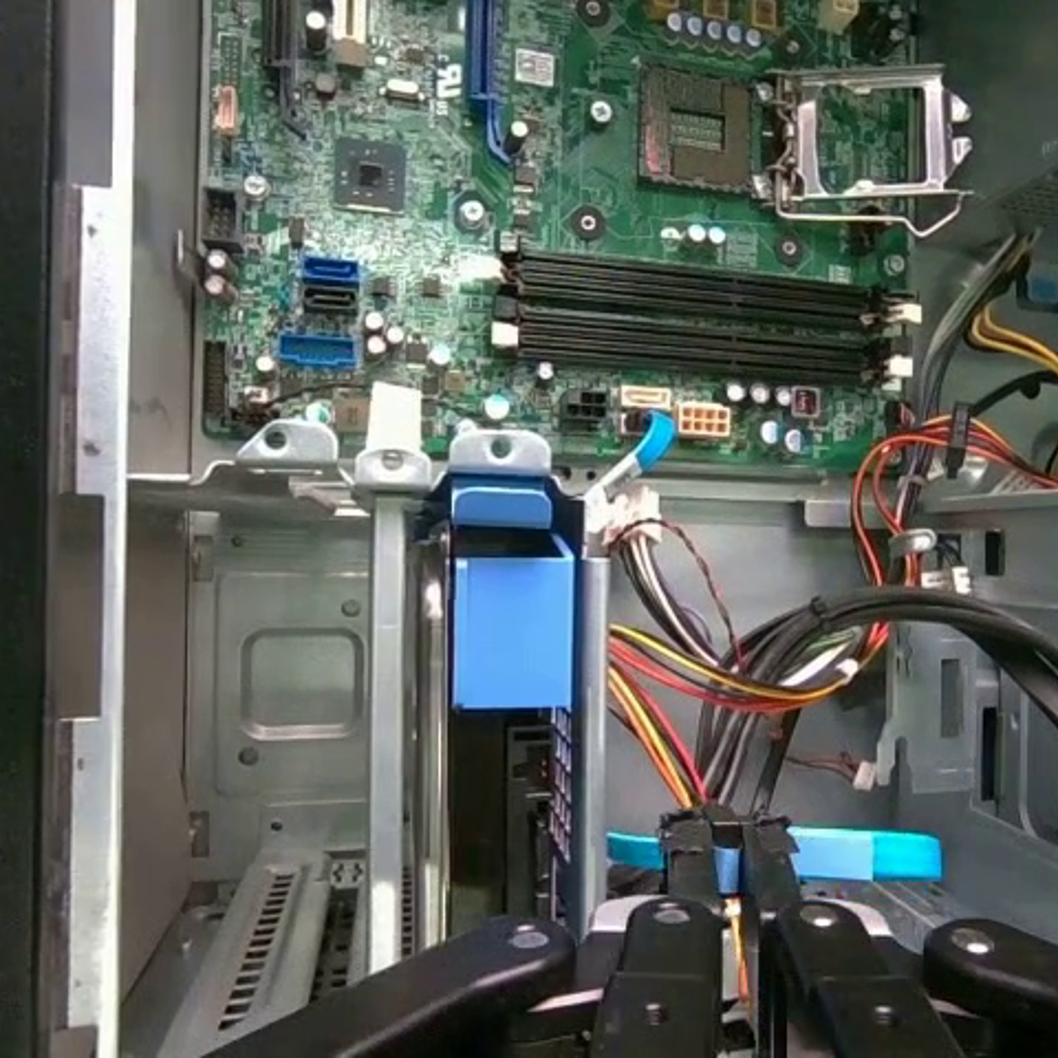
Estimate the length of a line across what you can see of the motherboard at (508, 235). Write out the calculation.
Real size ≈ 24.4 cm
Opposite edges: (199, 235), (904, 235)
Size in pixels = 904 − 199 = 705 px
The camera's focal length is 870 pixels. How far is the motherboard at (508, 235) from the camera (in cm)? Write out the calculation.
Depth = focal length × real size / size in pixels = 870 × 24.4 / 705 = 30.1 cm
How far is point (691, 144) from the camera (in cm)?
31.0
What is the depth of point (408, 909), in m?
0.155
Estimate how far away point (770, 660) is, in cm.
27.3
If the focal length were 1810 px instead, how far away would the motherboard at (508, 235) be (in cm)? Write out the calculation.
Depth = focal length × real size / size in pixels = 1810 × 24.4 / 705 = 62.6 cm
